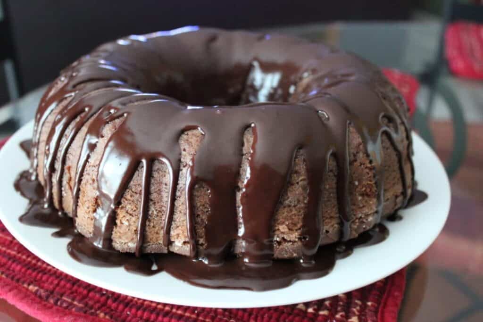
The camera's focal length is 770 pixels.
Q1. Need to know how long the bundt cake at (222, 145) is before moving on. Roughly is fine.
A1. About 25cm.

